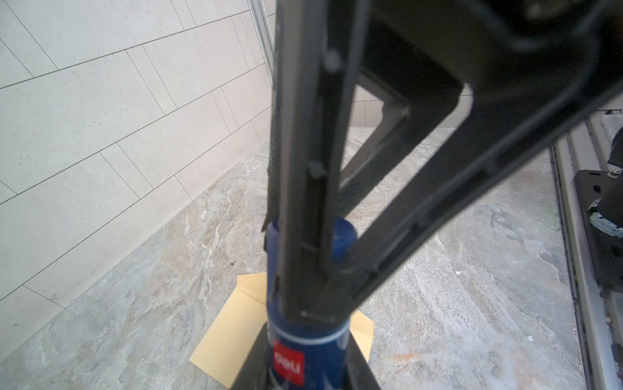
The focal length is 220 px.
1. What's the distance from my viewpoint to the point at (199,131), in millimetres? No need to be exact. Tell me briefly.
The point at (199,131) sits about 615 millimeters away.
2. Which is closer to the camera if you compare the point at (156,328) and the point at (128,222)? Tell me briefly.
Going with the point at (156,328).
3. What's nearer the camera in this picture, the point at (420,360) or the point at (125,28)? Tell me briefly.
The point at (420,360) is nearer.
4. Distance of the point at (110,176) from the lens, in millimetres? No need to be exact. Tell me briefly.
Approximately 480 millimeters.
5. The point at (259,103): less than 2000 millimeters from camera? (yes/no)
yes
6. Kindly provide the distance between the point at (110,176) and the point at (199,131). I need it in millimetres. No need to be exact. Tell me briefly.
Roughly 234 millimeters.
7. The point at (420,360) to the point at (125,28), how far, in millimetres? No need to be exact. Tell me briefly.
Close to 738 millimeters.
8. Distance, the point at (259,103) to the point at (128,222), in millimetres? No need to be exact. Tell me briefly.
roughly 514 millimeters
